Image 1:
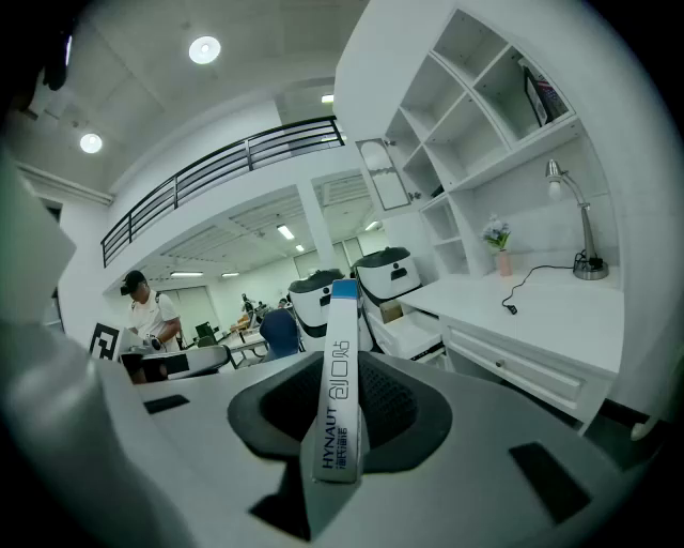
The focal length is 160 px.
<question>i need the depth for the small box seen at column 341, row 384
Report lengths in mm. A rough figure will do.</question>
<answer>about 87 mm</answer>
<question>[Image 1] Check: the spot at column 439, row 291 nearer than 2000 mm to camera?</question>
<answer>yes</answer>
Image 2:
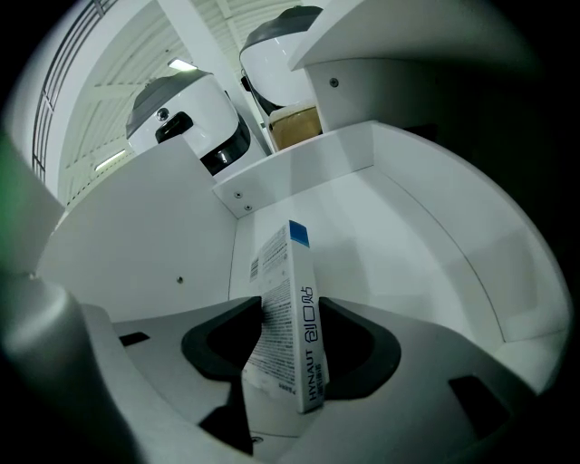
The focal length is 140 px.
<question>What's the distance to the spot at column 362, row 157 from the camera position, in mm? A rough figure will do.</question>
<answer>about 201 mm</answer>
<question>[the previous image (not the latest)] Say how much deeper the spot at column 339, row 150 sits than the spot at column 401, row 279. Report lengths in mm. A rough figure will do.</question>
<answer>about 689 mm</answer>
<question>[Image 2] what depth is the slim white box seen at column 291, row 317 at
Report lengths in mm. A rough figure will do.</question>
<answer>about 77 mm</answer>
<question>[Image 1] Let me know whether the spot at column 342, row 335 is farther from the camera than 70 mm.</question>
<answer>yes</answer>
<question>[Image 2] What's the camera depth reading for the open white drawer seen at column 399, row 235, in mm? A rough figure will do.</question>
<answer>about 132 mm</answer>
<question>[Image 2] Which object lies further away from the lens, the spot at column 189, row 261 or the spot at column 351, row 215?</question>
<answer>the spot at column 351, row 215</answer>
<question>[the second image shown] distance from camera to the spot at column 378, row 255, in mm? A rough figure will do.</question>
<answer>about 131 mm</answer>
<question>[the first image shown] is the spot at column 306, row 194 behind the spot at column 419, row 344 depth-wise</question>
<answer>yes</answer>
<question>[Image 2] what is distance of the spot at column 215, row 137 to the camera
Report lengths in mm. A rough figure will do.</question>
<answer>about 452 mm</answer>
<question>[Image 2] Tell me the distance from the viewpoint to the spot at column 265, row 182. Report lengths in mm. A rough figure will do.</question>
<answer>about 218 mm</answer>
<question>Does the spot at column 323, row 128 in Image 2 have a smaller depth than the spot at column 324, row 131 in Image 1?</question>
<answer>yes</answer>
